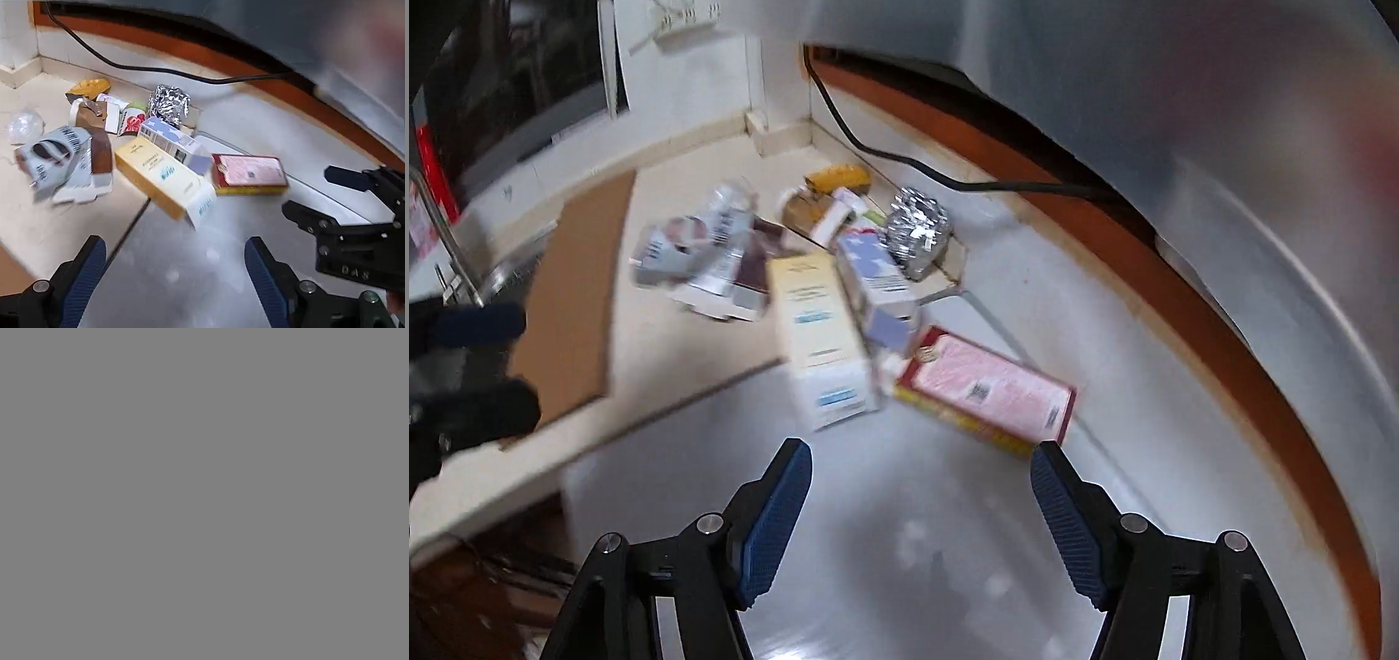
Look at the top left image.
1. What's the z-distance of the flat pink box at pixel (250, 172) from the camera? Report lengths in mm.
379
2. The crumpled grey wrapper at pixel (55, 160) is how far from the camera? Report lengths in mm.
247
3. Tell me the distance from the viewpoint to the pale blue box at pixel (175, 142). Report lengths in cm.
34.5
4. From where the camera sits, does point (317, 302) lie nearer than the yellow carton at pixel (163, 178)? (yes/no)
yes
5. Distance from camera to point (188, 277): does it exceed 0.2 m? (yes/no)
yes
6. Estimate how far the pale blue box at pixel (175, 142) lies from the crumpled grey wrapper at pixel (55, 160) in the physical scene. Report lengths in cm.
17.0
